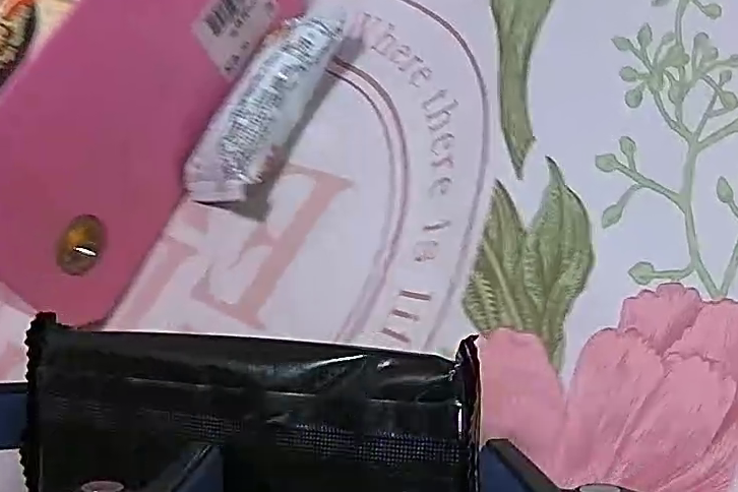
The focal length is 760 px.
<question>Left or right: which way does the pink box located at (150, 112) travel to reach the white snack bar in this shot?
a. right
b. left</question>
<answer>a. right</answer>
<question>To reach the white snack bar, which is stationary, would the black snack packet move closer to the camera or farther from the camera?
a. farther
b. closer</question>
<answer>a. farther</answer>
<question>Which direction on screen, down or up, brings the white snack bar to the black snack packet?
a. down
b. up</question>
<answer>a. down</answer>
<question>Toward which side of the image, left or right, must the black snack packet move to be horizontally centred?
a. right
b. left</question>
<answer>a. right</answer>
